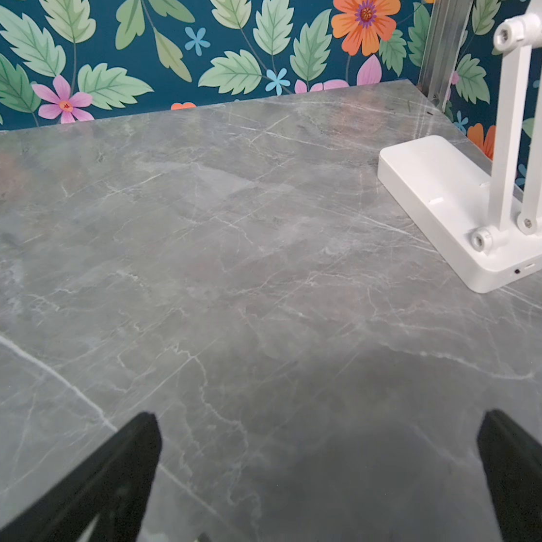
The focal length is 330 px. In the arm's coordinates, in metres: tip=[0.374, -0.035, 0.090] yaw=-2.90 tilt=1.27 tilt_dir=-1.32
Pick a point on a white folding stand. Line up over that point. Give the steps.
White folding stand: pixel (464, 213)
Where the gripper would land: (314, 495)
Error right in the image ~ 0.111 m
Error up in the image ~ 0.154 m
Image right, in the arm's axes = (cos(yaw), sin(yaw)) = (cos(-2.90), sin(-2.90)) = (-0.971, -0.239)
Image up, in the arm's axes = (-sin(yaw), cos(yaw)) = (0.239, -0.971)
Move = error right * image right + error up * image up = 0.111 * (-0.971, -0.239) + 0.154 * (0.239, -0.971) = (-0.071, -0.176) m
Goal = tip + move = (0.374, -0.035) + (-0.071, -0.176) = (0.303, -0.211) m
Distance to move = sqrt((-0.071)**2 + (-0.176)**2) = 0.190 m
Lined up before the move (within 0.02 m)? 0.190 >= 0.02, so no
